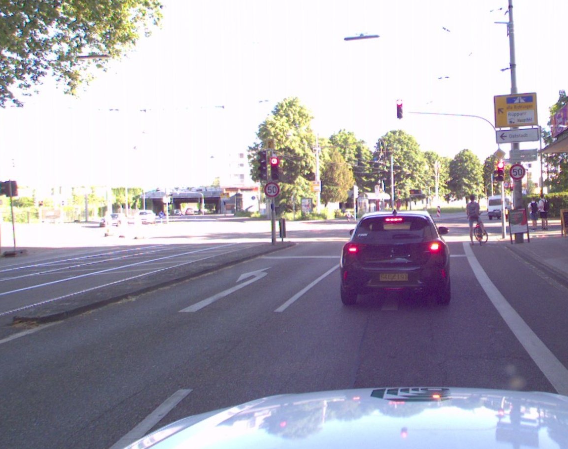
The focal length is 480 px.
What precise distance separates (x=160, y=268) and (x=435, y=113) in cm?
1273

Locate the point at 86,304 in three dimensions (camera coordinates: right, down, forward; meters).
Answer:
(-2.74, 1.16, 8.17)

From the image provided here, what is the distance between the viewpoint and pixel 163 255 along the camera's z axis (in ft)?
58.1

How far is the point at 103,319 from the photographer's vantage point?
7.52m

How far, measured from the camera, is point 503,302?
22.4 feet

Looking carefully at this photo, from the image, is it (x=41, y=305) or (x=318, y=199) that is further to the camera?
(x=318, y=199)

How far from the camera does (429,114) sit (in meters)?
19.8

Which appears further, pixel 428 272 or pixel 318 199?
pixel 318 199

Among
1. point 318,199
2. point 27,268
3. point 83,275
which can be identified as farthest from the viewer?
point 318,199

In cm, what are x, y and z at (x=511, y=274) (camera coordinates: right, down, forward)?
(474, 106, 920)

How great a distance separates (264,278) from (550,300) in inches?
233

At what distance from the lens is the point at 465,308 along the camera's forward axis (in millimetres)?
6622

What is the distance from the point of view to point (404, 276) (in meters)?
6.82

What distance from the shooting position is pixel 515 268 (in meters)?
10.1

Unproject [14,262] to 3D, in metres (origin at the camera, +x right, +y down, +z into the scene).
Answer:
(-8.30, 1.17, 18.41)

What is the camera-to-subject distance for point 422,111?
20026mm

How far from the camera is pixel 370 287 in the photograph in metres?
6.95

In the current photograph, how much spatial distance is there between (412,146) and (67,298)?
2733 inches

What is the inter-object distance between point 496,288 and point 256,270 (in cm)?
600

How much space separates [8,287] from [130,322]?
17.9ft

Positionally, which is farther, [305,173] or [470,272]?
[305,173]

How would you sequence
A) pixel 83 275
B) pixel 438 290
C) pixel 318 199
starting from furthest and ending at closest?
pixel 318 199
pixel 83 275
pixel 438 290

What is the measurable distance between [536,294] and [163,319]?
5616 mm
